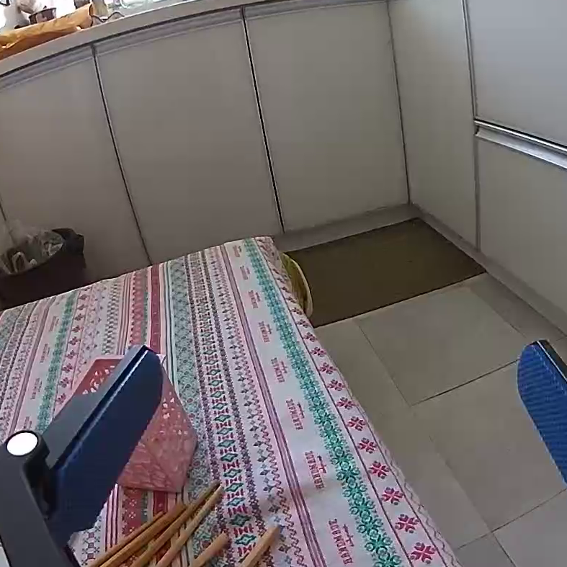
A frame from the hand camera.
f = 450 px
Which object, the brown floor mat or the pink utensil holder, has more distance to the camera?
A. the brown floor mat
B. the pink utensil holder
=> A
